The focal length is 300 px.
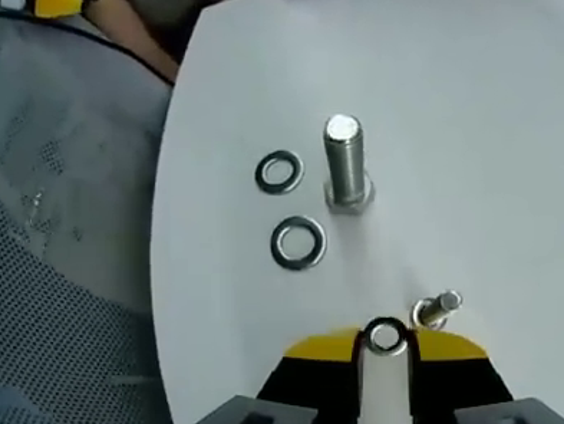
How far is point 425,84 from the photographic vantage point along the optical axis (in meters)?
0.231

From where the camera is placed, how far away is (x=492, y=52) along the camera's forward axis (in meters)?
0.234

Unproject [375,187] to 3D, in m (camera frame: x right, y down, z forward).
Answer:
(0.062, -0.016, 0.197)

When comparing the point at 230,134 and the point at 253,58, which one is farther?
the point at 253,58

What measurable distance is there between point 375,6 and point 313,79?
0.173 meters

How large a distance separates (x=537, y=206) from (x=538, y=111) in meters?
0.107

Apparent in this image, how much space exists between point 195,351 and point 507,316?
196 mm

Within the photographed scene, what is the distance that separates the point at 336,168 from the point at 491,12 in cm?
36.4

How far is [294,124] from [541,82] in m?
0.254

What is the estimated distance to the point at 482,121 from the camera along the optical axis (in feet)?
0.650

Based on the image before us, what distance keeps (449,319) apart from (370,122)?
157 millimetres

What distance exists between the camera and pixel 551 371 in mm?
109

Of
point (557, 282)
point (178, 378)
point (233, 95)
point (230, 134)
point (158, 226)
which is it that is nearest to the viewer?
point (557, 282)

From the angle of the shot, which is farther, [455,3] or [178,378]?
[455,3]

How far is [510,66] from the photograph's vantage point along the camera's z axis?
219 mm

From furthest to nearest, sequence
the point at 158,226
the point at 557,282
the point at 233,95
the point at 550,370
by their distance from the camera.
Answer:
the point at 233,95 > the point at 158,226 > the point at 557,282 > the point at 550,370

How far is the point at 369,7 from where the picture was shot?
316mm

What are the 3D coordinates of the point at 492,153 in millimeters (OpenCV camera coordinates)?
(155, -44, 184)

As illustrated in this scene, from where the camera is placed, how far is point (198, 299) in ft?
0.642

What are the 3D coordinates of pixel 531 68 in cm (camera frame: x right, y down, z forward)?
(25.2, -15.6, 21.3)

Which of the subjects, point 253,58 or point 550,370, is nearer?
point 550,370

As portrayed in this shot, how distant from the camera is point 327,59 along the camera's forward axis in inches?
10.83

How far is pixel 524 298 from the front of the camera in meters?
0.135
